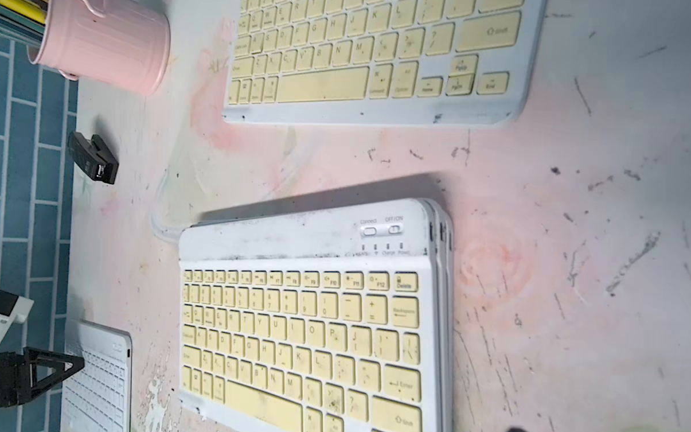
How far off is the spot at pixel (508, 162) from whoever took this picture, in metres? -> 0.20 metres
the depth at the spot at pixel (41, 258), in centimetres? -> 61 centimetres
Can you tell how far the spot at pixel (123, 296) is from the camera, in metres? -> 0.46 metres
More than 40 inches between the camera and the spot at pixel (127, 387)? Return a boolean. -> false
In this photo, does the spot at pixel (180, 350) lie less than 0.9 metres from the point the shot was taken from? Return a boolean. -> true
